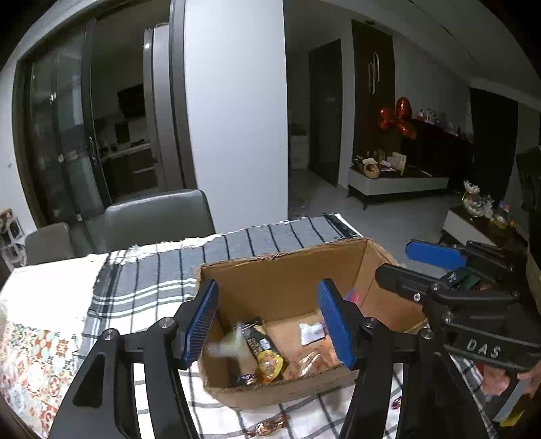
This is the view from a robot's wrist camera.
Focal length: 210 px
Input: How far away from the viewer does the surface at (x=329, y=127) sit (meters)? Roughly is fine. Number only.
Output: 2.6
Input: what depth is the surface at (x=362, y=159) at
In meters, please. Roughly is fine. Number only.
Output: 2.1
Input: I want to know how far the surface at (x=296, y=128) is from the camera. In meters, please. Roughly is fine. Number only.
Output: 3.2
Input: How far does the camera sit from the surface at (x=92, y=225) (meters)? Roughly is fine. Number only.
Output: 1.2
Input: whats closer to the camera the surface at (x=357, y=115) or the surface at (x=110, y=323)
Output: surface at (x=110, y=323)
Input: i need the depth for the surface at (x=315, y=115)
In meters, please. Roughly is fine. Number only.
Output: 2.8
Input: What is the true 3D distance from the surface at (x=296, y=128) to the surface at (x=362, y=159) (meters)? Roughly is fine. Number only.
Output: 1.6
